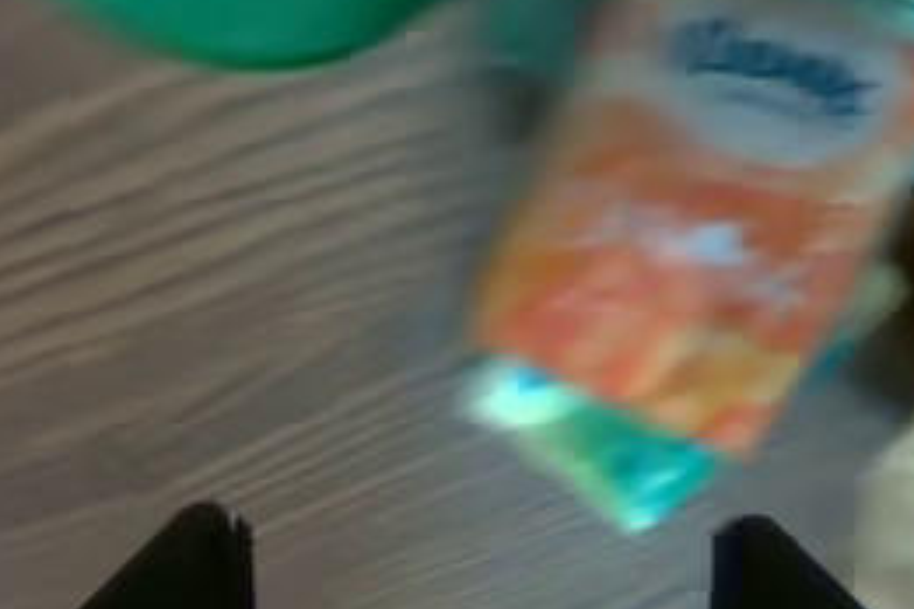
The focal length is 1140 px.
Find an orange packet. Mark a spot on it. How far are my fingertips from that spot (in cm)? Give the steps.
Where the fingertips would meet: at (506, 569), depth ~ 9.5 cm
Orange packet: at (747, 117), depth ~ 16.8 cm
Forward = object depth - fingertip depth = 16.8 - 9.5 = 7.3 cm
Right of the fingertips ~ 3.5 cm
Down from the fingertips ~ -4.0 cm
Straight-line distance = sqrt(forward**2 + right**2 + down**2) = sqrt(7.3**2 + 3.5**2 + (-4.0)**2) = 9.0 cm
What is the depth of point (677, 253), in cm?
17.8
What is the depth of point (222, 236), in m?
0.241
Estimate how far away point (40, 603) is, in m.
0.285
